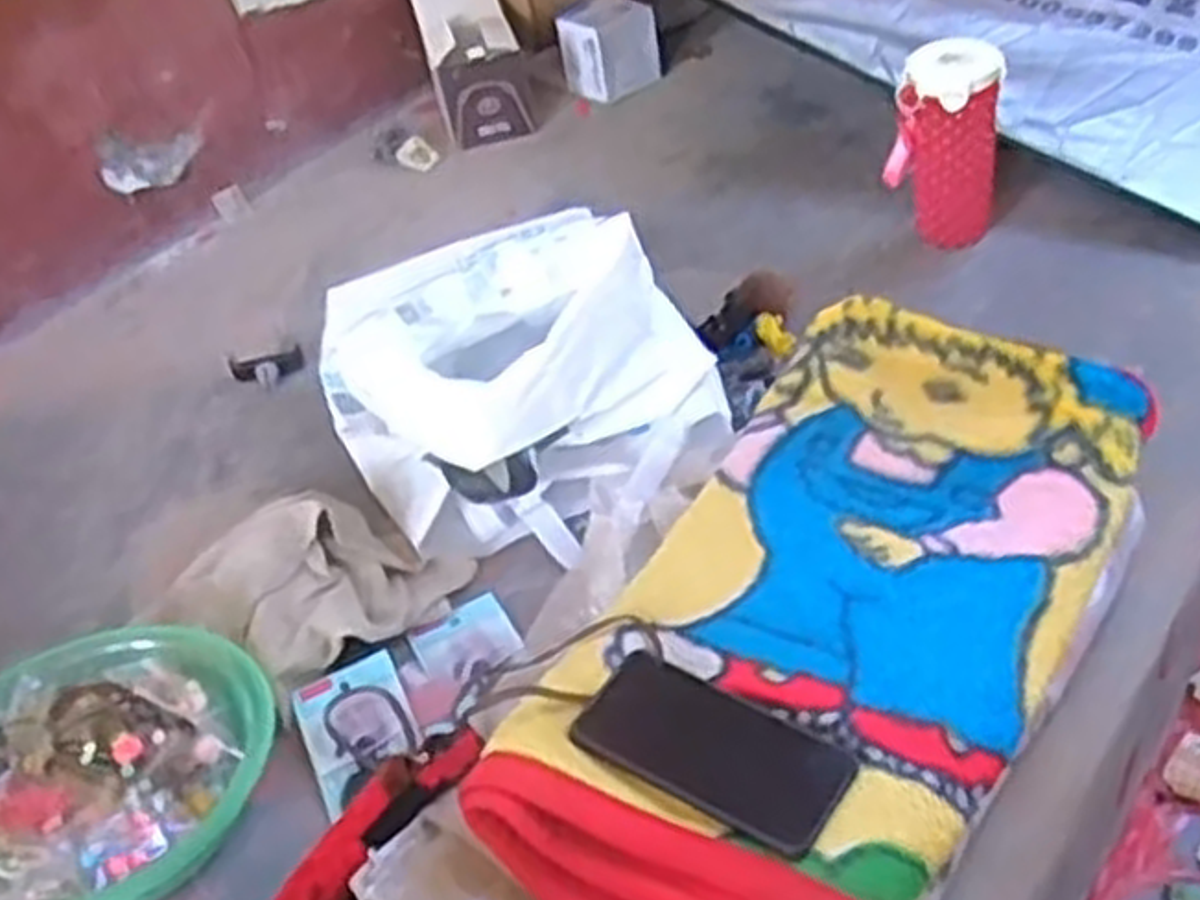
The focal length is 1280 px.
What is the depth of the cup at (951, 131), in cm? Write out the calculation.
Opposite edges: (951, 38), (933, 246)
Actual size ≈ 21.3 cm
Apparent size = √((951 − 933)² + (246 − 38)²) = 209 px
Distance = focal length × actual size ÷ apparent size = 1280 × 21.3 ÷ 209 = 130.4 cm
